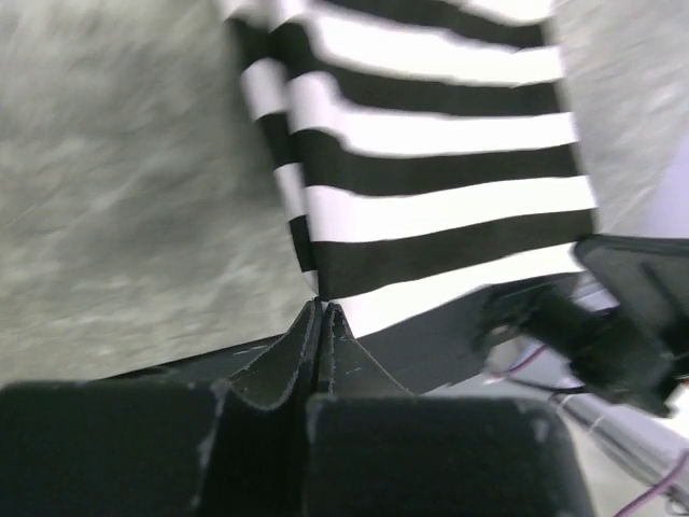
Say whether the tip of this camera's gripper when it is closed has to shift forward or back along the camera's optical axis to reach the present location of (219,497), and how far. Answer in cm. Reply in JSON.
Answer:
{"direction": "back", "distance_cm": 11.1}

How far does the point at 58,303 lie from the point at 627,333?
0.438 meters

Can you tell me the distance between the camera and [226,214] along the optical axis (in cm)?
20.9

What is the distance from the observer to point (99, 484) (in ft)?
0.096

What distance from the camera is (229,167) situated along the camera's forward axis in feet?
0.651

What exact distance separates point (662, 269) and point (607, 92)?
23.1 centimetres

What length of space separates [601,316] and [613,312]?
0.014m

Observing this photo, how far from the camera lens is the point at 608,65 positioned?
0.359 m

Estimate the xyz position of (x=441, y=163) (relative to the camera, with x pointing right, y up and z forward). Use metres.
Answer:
(0.052, 0.052, 0.222)

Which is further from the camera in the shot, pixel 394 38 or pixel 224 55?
pixel 394 38

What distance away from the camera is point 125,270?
191 mm

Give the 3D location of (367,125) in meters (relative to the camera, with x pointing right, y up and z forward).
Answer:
(0.011, 0.063, 0.195)

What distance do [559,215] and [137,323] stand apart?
24.1 cm

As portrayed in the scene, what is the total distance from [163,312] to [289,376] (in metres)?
0.153

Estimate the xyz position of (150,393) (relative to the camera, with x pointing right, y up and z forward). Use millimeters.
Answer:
(-15, -11, 33)

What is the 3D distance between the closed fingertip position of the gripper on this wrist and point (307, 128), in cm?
7.8

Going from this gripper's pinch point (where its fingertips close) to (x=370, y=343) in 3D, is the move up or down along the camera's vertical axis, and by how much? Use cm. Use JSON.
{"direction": "down", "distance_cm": 4.6}

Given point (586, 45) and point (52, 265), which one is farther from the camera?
point (586, 45)

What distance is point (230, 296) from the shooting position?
233 mm

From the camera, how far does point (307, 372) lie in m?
0.085

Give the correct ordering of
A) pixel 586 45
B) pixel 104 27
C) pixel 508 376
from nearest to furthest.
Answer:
pixel 104 27, pixel 586 45, pixel 508 376

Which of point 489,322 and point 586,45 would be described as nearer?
point 586,45

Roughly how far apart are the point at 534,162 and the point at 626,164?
0.315 metres

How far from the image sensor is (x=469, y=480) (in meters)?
0.029

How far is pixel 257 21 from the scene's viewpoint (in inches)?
6.72

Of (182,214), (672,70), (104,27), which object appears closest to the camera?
(104,27)

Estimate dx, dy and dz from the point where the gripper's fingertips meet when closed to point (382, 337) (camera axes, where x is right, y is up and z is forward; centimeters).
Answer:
(3.8, -4.3, 18.7)
